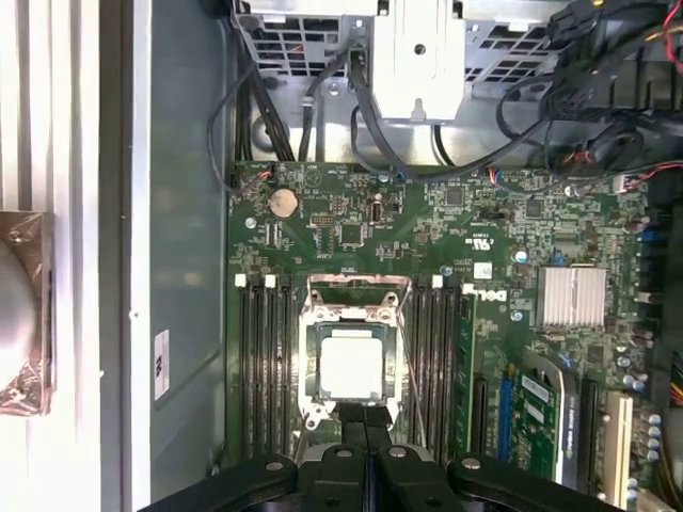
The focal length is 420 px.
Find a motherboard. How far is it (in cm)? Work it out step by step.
Position in the image: (467, 304)
Opposite edges: (228, 317), (647, 346)
Span in the image = √((647 − 228)² + (346 − 317)²) = 420 px
Physical span ≈ 31.0 cm
Depth = focal length × physical span ÷ span in the image = 420 × 31.0 ÷ 420 = 31.0 cm
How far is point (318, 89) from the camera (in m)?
0.316
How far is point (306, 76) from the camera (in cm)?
30.9
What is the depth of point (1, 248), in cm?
31.4
